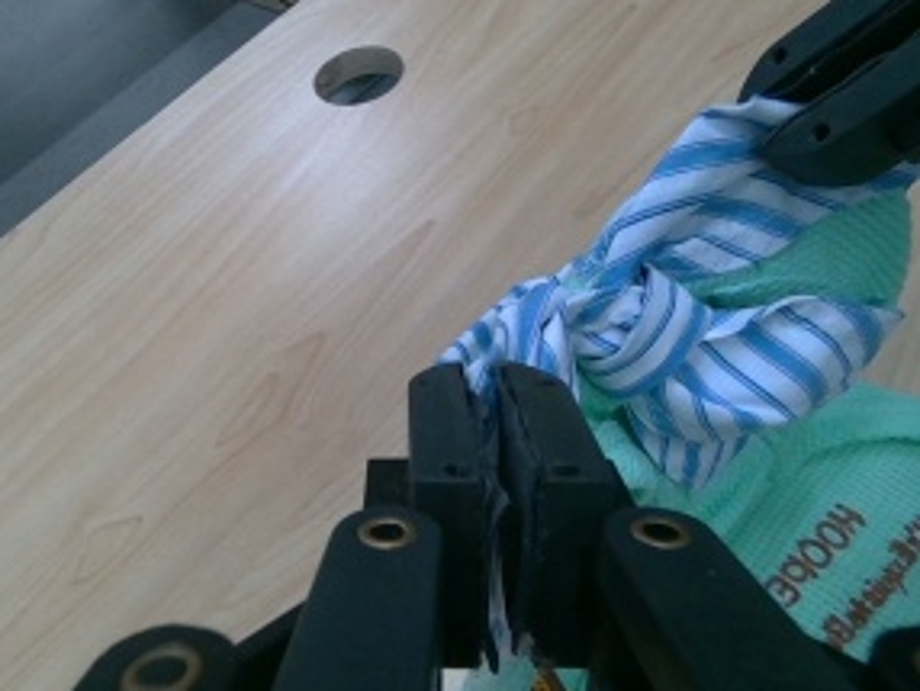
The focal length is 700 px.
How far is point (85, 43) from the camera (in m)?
1.488
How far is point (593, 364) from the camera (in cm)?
12.7
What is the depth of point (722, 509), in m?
0.201
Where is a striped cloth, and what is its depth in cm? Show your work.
Location: (709, 374)
Edges: (627, 200), (816, 406)
Apparent span = sqrt((816 - 627)**2 + (406 - 200)**2) = 280 px
Real span ~ 5.4 cm
Distance from the camera = focal length * real span / apparent span = 700 * 5.4 / 280 = 13.5 cm
